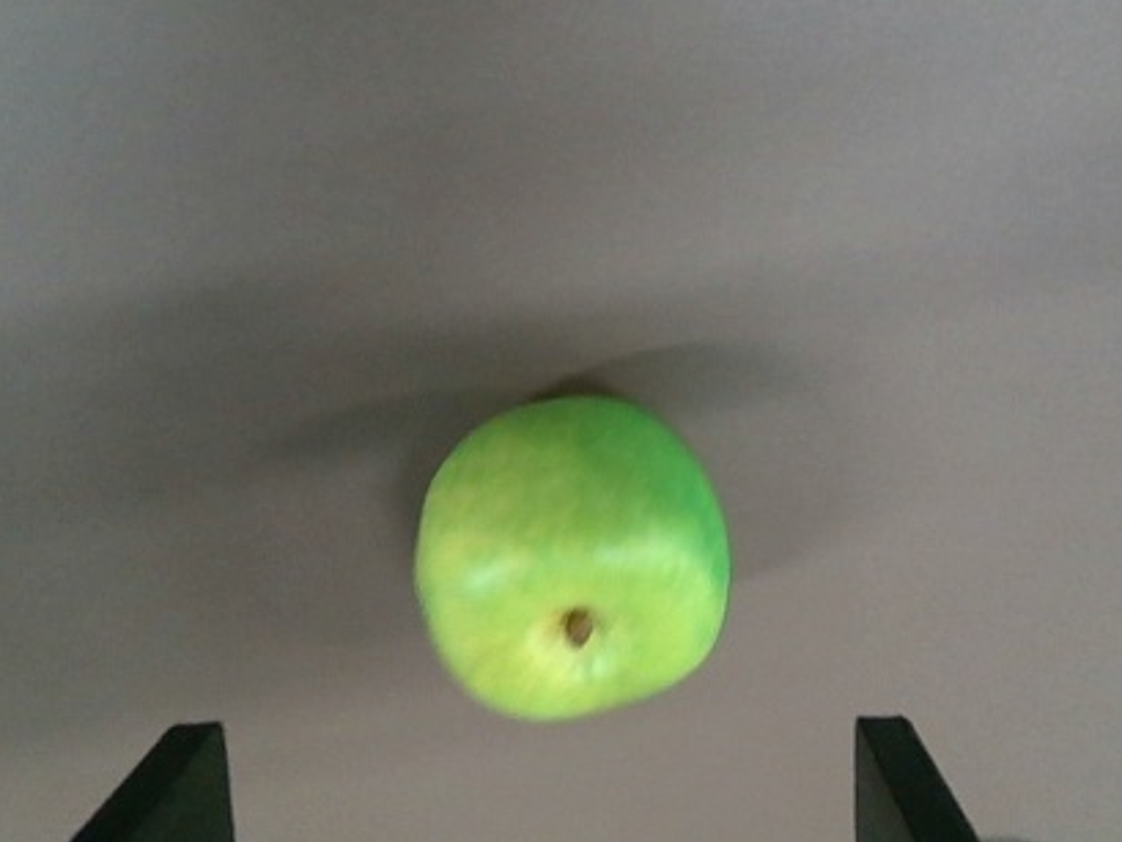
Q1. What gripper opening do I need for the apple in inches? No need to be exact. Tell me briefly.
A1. Somewhere near 3 in.

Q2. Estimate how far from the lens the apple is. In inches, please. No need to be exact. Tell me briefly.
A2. Looks like 10 in.

